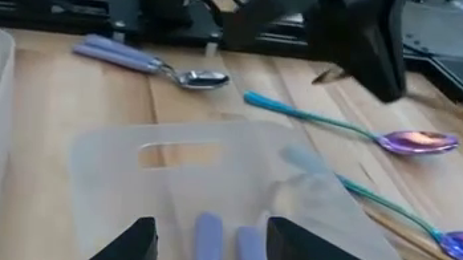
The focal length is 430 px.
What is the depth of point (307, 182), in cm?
37.1
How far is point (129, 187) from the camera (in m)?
0.325
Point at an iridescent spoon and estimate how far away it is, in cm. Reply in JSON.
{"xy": [406, 142], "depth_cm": 42.4}
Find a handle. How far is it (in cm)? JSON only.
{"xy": [208, 223], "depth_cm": 29.9}
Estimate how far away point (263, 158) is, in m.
0.386
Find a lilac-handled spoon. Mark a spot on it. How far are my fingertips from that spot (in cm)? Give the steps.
Where the fingertips would meet: pixel (220, 232), depth ≈ 10.9 cm
Lilac-handled spoon: pixel (98, 48), depth ≈ 46.2 cm
Ahead = object depth - fingertip depth = 46.2 - 10.9 = 35.3 cm
Right of the fingertips ≈ -9.6 cm
Down from the fingertips ≈ -13.8 cm
Straight-line distance = √(ahead² + right² + down²) = √(35.3² + (-9.6)² + (-13.8)²) = 39.1 cm
